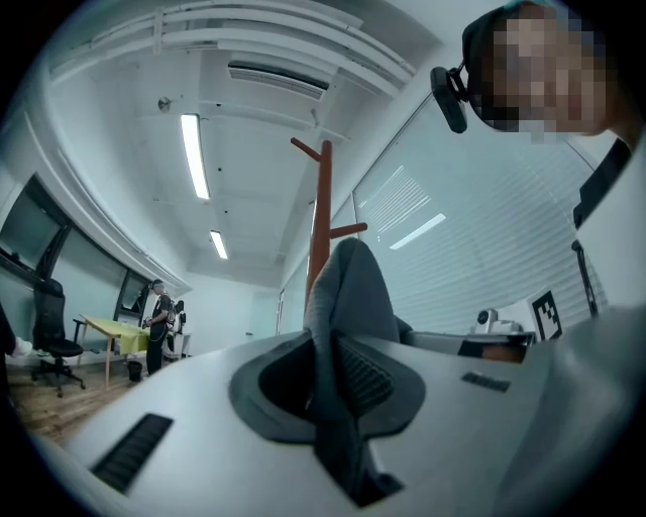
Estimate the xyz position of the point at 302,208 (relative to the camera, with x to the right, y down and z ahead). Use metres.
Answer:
(-0.381, -0.890, 2.641)

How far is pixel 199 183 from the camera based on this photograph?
1.438m

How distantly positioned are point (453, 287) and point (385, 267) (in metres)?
0.362

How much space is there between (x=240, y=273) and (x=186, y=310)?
168.6cm

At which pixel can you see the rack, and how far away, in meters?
[325, 216], 0.251 meters

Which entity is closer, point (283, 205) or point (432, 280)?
point (432, 280)

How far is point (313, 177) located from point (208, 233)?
2671 mm

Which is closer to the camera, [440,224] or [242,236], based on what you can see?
[440,224]

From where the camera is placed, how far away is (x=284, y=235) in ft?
10.818

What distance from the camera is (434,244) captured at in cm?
52.6

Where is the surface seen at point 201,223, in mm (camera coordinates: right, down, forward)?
(-2551, -720, 2646)

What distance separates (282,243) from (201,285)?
235.5 cm

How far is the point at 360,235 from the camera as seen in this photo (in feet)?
3.360

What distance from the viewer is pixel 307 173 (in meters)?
2.026

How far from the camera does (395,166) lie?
2.596 feet

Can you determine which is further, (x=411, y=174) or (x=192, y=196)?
(x=192, y=196)

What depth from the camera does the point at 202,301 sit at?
3.083 meters

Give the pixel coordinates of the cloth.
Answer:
(348,302)

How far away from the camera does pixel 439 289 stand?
0.475 metres
